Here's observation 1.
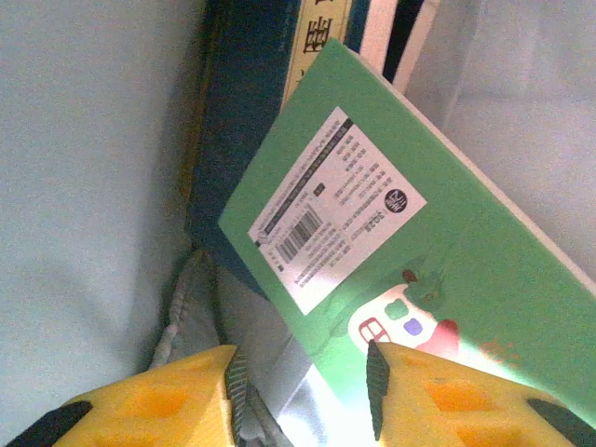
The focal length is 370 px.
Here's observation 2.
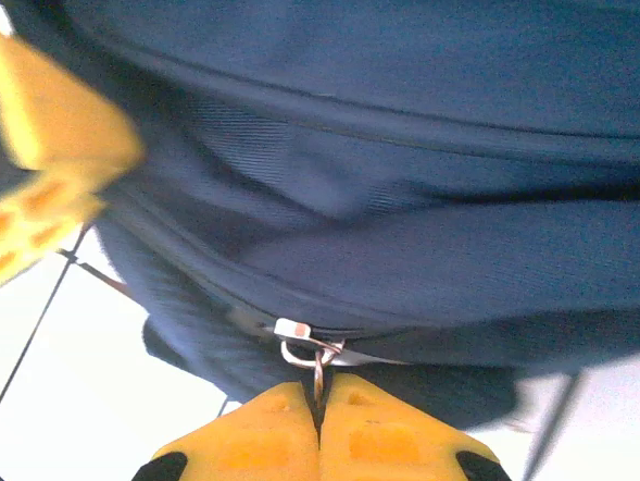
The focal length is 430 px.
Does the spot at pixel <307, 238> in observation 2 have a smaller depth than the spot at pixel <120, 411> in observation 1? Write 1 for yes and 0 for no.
0
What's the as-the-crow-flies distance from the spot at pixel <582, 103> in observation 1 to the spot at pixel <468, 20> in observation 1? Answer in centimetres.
5.4 cm
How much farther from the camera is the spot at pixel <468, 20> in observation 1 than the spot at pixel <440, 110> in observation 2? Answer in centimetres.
4.8 cm
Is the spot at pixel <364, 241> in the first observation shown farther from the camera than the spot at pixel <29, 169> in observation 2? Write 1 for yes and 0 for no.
1
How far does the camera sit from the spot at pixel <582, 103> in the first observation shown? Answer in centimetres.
11.8 cm
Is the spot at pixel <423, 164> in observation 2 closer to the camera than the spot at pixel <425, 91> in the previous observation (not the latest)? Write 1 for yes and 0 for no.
1
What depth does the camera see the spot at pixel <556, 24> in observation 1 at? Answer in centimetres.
12.3 cm
